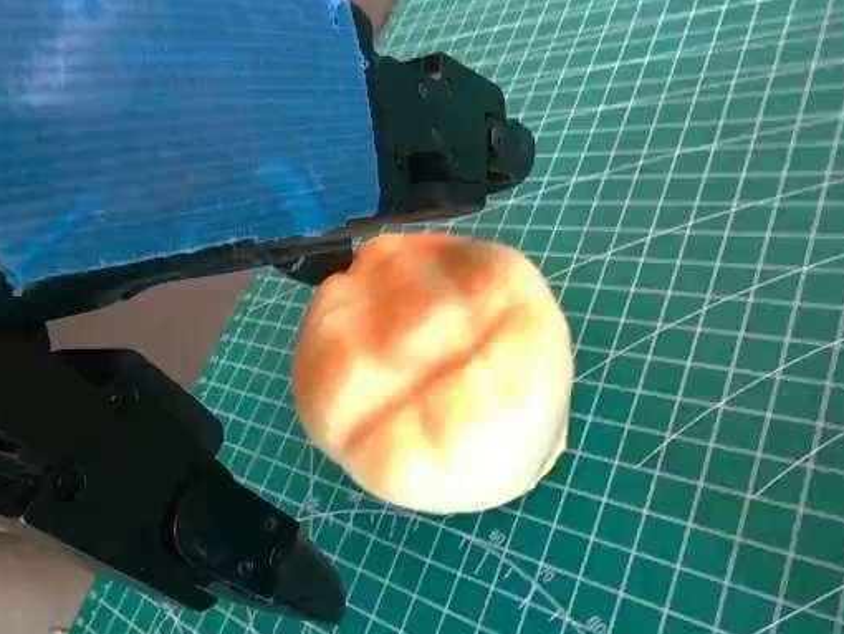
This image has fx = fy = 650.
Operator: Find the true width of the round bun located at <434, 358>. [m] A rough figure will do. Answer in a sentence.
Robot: The true width of the round bun located at <434, 358> is 0.07 meters.
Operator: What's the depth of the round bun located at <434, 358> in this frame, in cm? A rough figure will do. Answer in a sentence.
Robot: The estimated depth of the round bun located at <434, 358> from the camera is 15 centimeters.
